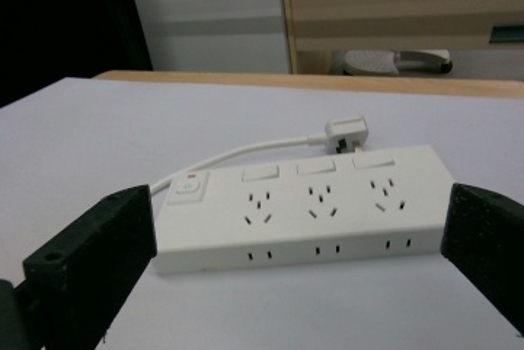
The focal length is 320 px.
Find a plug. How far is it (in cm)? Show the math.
Location: (347, 131)
Edges: (328, 137), (367, 132)
Size in the image = √((367 − 328)² + (137 − 132)²) = 39 px
Actual size ≈ 3.5 cm
Depth = focal length × actual size / size in the image = 320 × 3.5 / 39 = 28.7 cm
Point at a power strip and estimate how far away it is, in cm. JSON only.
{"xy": [352, 206], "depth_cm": 21.0}
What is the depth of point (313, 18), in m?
1.388
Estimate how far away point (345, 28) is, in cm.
136.6
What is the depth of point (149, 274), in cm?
22.1
